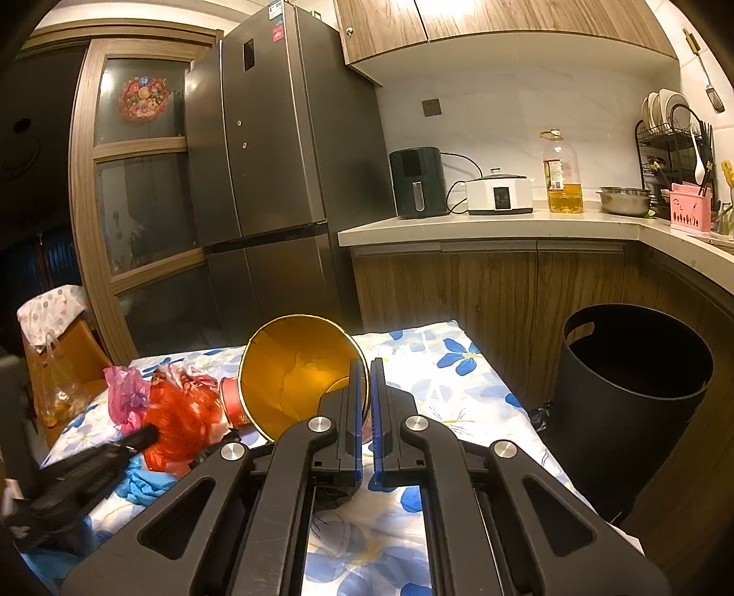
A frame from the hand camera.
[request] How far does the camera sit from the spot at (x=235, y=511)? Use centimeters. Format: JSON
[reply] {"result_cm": 5.1}
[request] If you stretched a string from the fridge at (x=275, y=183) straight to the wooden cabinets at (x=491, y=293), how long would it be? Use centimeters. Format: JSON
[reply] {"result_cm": 77.3}
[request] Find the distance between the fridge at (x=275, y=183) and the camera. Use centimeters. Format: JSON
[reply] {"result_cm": 84.9}
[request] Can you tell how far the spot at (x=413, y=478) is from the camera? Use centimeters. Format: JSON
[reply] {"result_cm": 6.7}
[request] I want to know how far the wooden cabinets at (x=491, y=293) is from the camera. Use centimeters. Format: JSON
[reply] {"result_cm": 79.9}
